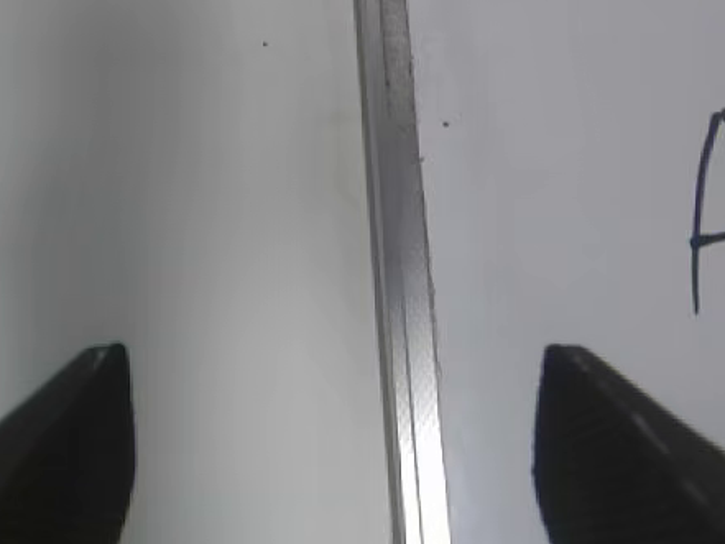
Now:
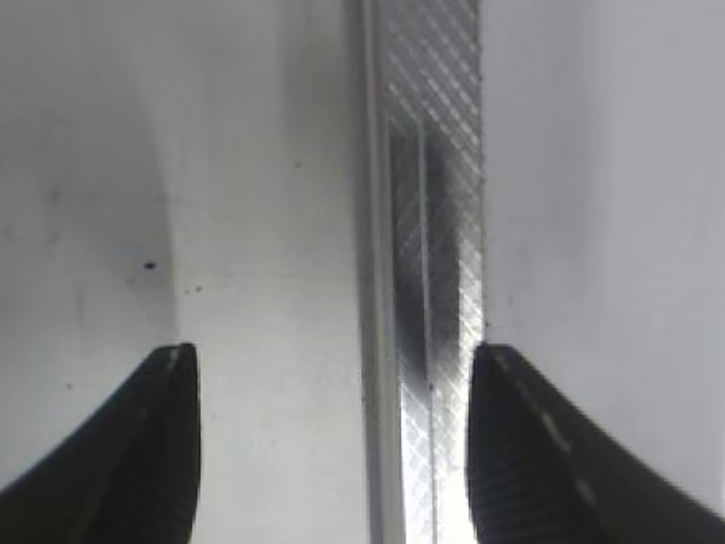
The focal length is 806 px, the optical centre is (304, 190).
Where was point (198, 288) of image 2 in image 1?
[282, 54]
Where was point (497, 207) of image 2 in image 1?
[416, 17]
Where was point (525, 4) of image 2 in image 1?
out of view
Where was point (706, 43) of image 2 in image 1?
out of view
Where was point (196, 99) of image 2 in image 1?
out of view
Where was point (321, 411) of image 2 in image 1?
[338, 116]
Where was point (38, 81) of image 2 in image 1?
out of view
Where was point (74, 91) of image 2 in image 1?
out of view
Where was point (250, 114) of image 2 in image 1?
out of view
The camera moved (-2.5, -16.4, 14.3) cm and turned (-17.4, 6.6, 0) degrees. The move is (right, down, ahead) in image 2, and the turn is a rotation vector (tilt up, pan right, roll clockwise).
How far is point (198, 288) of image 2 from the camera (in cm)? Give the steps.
In image 1: (282, 54)
Lens distortion: small
Without the rotation = (282, 54) rotated by (17.4, -6.6, 0) degrees = (180, -224)
Parallax in y = -224 − 288 = -512 px
Pixels from centre = -224 − 190 = -414 px
Depth = (focal length × move down − pixels from centre × move ahead) / parallax = (806 × (-16.4) − (-414) × 14.3) / (-512) = (-13218.4 − (-5920.2)) / (-512) = -7298.2 / (-512) = 14.3 cm
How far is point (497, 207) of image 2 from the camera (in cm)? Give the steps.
In image 1: (416, 17)
Lens distortion: small
Without the rotation = (416, 17) rotated by (17.4, -6.6, 0) degrees = (330, -263)
Parallax in y = -263 − 207 = -470 px
Pixels from centre = -263 − 190 = -453 px
Depth = (focal length × move down − pixels from centre × move ahead) / parallax = (806 × (-16.4) − (-453) × 14.3) / (-470) = (-13218.4 − (-6477.9)) / (-470) = -6740.5 / (-470) = 14.3 cm
